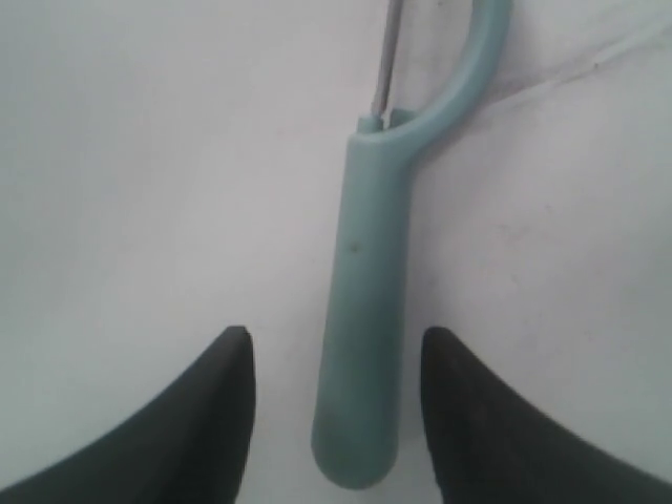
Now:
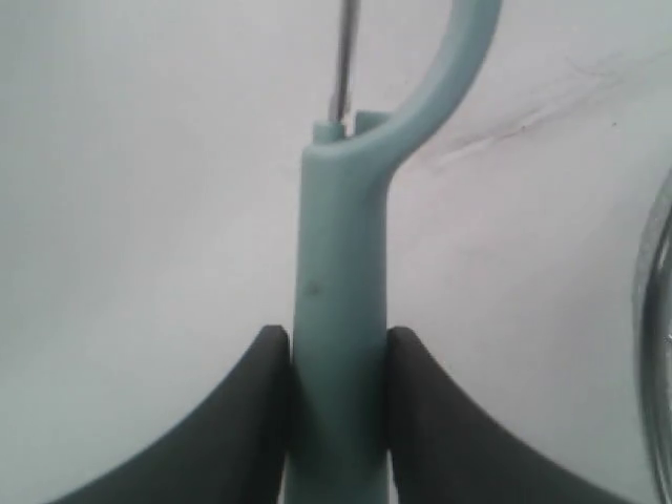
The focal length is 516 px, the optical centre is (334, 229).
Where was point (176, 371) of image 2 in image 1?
[150, 381]
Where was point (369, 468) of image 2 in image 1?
moved
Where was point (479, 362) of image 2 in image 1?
[526, 366]
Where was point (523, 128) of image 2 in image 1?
[599, 65]
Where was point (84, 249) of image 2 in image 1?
[21, 234]
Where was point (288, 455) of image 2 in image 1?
moved
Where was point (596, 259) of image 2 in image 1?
out of view
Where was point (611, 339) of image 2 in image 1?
out of view
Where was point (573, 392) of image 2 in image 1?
[640, 399]
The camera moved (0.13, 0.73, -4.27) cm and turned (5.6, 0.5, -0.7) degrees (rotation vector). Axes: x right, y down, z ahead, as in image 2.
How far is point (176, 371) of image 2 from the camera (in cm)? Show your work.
Match in image 1: (150, 381)
Lens distortion: small
Corrected for the turn = (150, 381) rotated by (-5.6, -0.5, 0.7) degrees = (136, 436)
Shift in y = 436 - 371 = 65 px
Pixels from centre = 436 - 229 = 207 px
Depth = (focal length * move down - pixels from centre * move ahead) / shift = (516 * 0.73 - 207 * (-4.27)) / 65 = (376.68 - (-883.89)) / 65 = 1260.57 / 65 = 19.4 cm
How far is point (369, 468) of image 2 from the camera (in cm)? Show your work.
Match in image 1: it moved, so can't triangulate
Depth ≈ 10.4 cm
